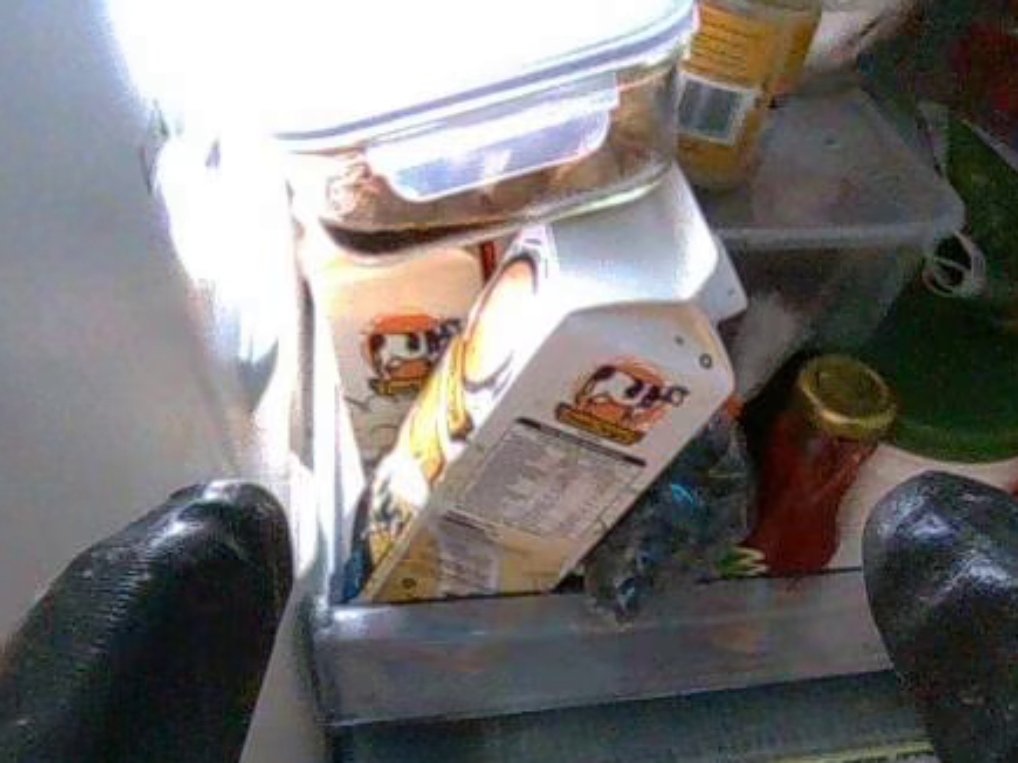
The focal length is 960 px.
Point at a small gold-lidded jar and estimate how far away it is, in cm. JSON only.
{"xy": [813, 450], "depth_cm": 36.6}
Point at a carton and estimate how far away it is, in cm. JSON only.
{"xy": [546, 427], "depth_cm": 32.0}
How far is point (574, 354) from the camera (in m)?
0.299
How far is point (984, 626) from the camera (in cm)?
8.1
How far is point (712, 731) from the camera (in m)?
0.475
